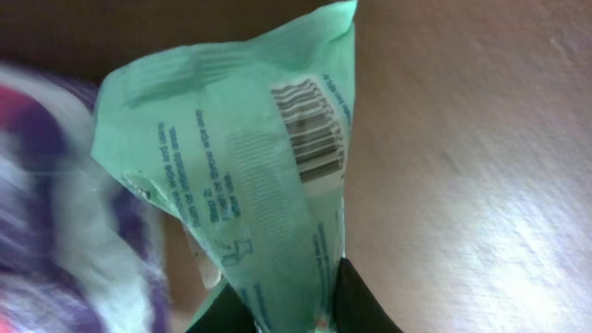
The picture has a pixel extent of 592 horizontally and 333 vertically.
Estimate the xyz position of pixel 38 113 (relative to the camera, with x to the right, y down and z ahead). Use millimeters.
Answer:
(-65, -13, 76)

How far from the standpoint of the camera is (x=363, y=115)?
95 mm

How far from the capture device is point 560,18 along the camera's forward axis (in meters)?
0.075

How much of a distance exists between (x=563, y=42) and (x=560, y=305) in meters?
0.087

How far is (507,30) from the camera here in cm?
7.9

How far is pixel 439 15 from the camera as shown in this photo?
0.266 feet

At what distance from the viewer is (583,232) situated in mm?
92

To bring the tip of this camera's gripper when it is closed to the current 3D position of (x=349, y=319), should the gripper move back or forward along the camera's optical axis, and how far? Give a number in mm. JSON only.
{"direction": "back", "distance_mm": 32}

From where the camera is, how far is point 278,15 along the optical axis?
8.9 cm

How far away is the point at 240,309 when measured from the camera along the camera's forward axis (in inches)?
2.58

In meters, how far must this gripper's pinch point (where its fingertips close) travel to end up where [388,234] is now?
0.038

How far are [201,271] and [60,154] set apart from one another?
0.264 ft

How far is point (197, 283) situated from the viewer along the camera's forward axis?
14.0 centimetres

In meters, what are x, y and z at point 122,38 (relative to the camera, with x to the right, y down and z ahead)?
(-0.060, -0.044, 0.104)

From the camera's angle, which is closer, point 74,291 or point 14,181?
point 14,181

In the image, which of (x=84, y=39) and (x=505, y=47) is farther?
(x=84, y=39)

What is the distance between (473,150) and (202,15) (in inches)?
3.72

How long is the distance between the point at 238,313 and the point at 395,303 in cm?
7.9

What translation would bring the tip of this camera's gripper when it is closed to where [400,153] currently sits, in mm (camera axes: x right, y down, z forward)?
(35, -39, 2)

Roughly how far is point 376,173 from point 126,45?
0.321 ft

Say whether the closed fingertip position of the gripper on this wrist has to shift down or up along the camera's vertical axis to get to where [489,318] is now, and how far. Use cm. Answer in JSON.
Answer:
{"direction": "down", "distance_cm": 2.2}

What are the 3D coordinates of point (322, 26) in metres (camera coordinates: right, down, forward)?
(0.007, -0.036, 0.077)

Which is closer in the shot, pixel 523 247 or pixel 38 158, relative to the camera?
pixel 38 158

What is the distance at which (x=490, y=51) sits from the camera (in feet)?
0.266
